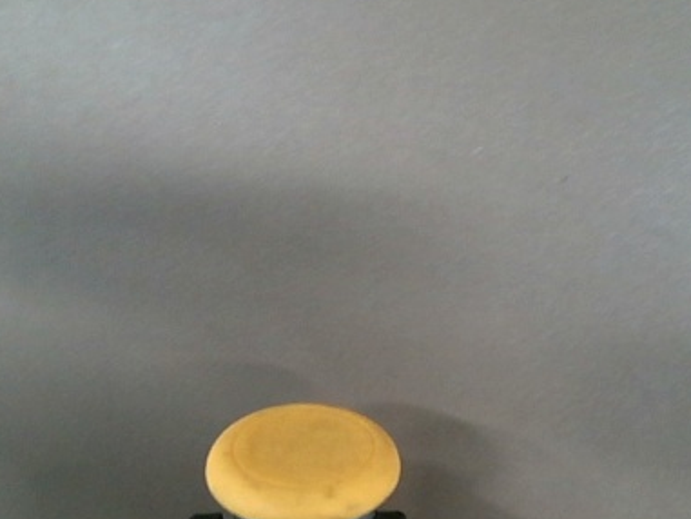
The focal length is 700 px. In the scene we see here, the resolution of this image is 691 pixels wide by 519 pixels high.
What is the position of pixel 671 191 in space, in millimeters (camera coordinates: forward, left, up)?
(169, -78, 16)

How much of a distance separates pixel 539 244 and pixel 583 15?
5.6cm

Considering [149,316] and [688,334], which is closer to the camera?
[688,334]

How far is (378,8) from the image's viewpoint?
18.2cm

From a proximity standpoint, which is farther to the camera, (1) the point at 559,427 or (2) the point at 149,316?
(2) the point at 149,316

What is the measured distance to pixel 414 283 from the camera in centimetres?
18.3

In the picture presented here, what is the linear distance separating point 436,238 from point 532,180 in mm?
28

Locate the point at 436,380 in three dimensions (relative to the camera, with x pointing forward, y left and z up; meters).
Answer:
(0.184, -0.024, -0.032)

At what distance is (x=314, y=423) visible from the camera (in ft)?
0.50

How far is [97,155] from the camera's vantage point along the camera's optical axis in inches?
7.92

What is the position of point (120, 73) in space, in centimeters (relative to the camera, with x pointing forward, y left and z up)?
(19.8, 6.3, 5.2)

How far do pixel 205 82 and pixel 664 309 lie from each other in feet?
0.43

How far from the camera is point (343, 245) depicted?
18.7 cm

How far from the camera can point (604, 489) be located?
0.18m

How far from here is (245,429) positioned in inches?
5.84

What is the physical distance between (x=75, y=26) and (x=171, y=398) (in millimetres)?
109

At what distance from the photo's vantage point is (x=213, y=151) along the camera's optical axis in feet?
0.63

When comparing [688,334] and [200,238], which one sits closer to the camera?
[688,334]

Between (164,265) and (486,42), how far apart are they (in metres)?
0.10

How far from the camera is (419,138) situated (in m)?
0.18

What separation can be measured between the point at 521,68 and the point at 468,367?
0.250 ft
